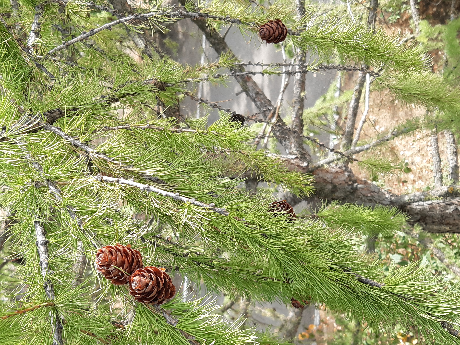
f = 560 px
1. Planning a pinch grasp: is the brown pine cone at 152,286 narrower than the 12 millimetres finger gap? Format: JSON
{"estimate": false}
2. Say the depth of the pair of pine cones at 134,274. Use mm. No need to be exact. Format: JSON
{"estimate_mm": 315}
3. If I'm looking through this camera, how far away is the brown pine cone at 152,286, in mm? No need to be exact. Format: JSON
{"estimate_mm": 315}
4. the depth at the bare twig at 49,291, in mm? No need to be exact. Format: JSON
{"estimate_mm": 362}
